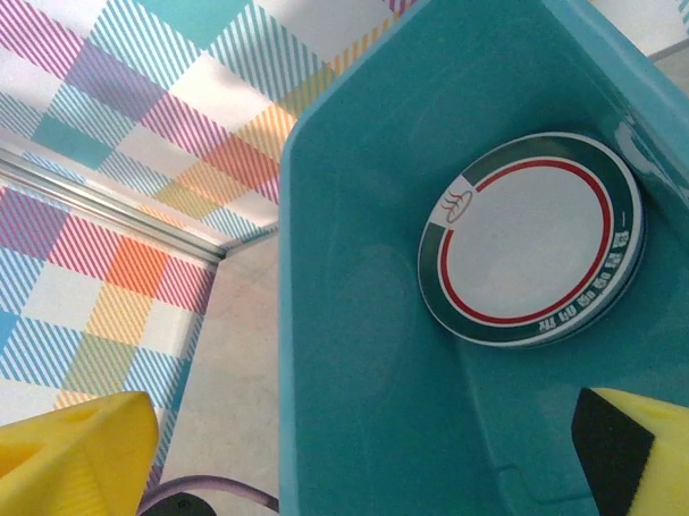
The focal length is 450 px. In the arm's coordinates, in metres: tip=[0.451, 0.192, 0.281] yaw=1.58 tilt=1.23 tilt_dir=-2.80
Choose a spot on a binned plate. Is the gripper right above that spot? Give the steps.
Binned plate: at (531, 237)
Where the gripper would land: (682, 514)
Error right in the image ≈ -0.026 m
Error up in the image ≈ 0.190 m
Image right, in the arm's axes = (cos(yaw), sin(yaw)) = (cos(1.58), sin(1.58)) = (-0.009, 1.000)
Image up, in the arm's axes = (-sin(yaw), cos(yaw)) = (-1.000, -0.009)
Move = error right * image right + error up * image up = -0.026 * (-0.009, 1.000) + 0.190 * (-1.000, -0.009) = (-0.190, -0.028) m
Target = tip + move = (0.451, 0.192) + (-0.190, -0.028) = (0.261, 0.164) m
Distance to move = sqrt((-0.190)^2 + (-0.028)^2) = 0.192 m
Lined up (within 0.02 m)? 0.192 >= 0.02, so no
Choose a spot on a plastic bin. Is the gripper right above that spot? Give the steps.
Plastic bin: at (375, 346)
Where the gripper would land: (682, 514)
Error right in the image ≈ -0.128 m
Error up in the image ≈ 0.104 m
Image right, in the arm's axes = (cos(yaw), sin(yaw)) = (cos(1.58), sin(1.58)) = (-0.009, 1.000)
Image up, in the arm's axes = (-sin(yaw), cos(yaw)) = (-1.000, -0.009)
Move = error right * image right + error up * image up = -0.128 * (-0.009, 1.000) + 0.104 * (-1.000, -0.009) = (-0.103, -0.129) m
Target = tip + move = (0.451, 0.192) + (-0.103, -0.129) = (0.348, 0.063) m
Distance to move = sqrt((-0.103)^2 + (-0.129)^2) = 0.165 m
Lined up (within 0.02 m)? 0.165 >= 0.02, so no
